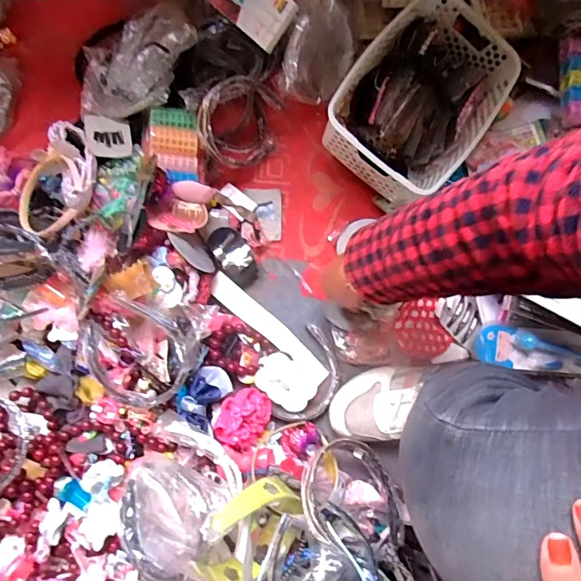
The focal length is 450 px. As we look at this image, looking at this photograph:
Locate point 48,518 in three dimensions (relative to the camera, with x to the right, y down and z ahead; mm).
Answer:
(-305, 287, 561)

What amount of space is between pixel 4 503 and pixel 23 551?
0.070 m

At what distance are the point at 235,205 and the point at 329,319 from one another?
0.242 meters

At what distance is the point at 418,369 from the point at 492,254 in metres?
0.326

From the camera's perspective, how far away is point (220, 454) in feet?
1.837

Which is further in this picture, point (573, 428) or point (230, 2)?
point (230, 2)

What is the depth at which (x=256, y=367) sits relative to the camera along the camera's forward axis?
2.126 feet

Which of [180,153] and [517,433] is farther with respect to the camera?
[180,153]

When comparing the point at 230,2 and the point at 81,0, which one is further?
the point at 81,0

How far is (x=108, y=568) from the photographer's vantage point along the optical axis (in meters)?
0.585

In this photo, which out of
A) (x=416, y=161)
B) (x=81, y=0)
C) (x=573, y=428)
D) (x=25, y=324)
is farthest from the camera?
(x=81, y=0)

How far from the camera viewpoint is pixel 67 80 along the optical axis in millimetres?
811

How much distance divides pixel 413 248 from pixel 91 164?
18.48 inches

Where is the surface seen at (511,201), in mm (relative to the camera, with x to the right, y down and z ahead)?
(157, -63, 316)

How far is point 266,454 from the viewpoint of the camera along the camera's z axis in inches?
23.84

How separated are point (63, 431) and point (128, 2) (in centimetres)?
77.4

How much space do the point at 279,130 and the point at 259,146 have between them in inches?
2.43

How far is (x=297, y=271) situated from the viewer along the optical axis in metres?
0.711

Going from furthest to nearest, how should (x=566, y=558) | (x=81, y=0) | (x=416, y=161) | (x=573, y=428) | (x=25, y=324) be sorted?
(x=81, y=0)
(x=416, y=161)
(x=25, y=324)
(x=573, y=428)
(x=566, y=558)

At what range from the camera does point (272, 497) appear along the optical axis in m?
0.510

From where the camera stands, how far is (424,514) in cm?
26.1

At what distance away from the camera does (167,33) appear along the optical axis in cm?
64.3

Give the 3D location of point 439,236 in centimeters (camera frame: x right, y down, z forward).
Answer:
(13.0, -4.7, 38.9)
